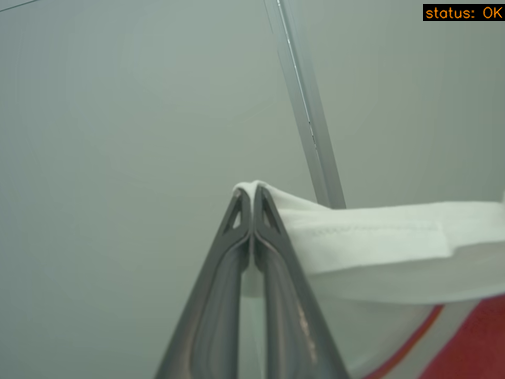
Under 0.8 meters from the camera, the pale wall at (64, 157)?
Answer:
yes
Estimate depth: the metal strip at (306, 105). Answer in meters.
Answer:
Around 0.571 meters.
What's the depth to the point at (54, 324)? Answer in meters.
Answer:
Maybe 0.572 meters.
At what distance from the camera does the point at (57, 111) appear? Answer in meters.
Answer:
0.493 meters.
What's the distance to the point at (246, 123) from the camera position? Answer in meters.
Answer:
The point at (246, 123) sits about 0.557 meters away.
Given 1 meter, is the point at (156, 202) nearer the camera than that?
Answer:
yes
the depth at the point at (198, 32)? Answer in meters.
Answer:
The point at (198, 32) sits about 0.508 meters away.
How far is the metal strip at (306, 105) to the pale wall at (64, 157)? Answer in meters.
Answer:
0.530 meters or so.
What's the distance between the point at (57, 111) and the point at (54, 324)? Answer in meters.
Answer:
My estimate is 0.489 meters.
